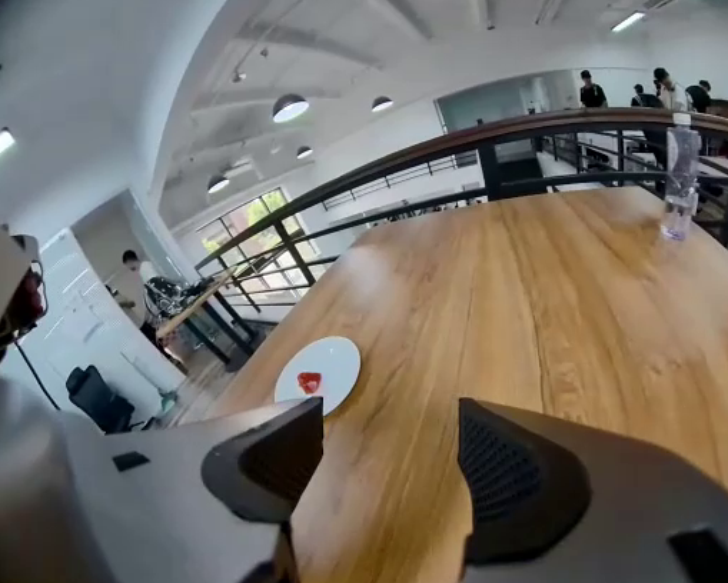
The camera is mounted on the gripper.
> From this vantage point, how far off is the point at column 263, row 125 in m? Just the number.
4.12
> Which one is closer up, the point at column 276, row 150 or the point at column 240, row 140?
point at column 240, row 140
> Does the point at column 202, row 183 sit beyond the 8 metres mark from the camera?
nope
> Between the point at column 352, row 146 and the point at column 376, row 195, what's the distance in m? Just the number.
1.49
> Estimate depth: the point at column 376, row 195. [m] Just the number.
5.92
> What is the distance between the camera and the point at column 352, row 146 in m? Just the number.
5.39
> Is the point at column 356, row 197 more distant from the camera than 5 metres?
yep
